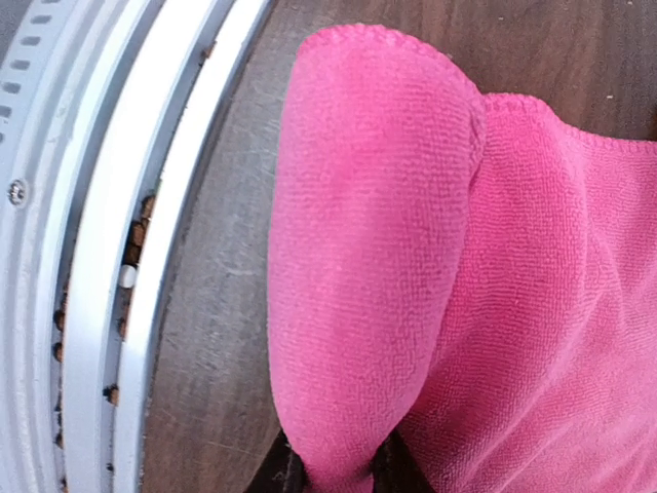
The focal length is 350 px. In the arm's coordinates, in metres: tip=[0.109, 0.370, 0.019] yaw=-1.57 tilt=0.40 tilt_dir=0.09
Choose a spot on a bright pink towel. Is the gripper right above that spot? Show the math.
Bright pink towel: at (397, 254)
Going straight down, the gripper lands at: (339, 430)
Offset right in the image ≈ 0.013 m
Offset up in the image ≈ 0.053 m
Image right, in the arm's axes = (cos(yaw), sin(yaw)) = (cos(-1.57), sin(-1.57)) = (0.001, -1.000)
Image up, in the arm's axes = (-sin(yaw), cos(yaw)) = (1.000, 0.001)
Move = offset right × image right + offset up × image up = 0.013 × (0.001, -1.000) + 0.053 × (1.000, 0.001) = (0.053, -0.013) m
Target = tip + move = (0.109, 0.370) + (0.053, -0.013) = (0.162, 0.357) m
Length of the move = √(0.053² + (-0.013)²) = 0.055 m
Lined up (within 0.02 m)? 0.055 ≥ 0.02, so no
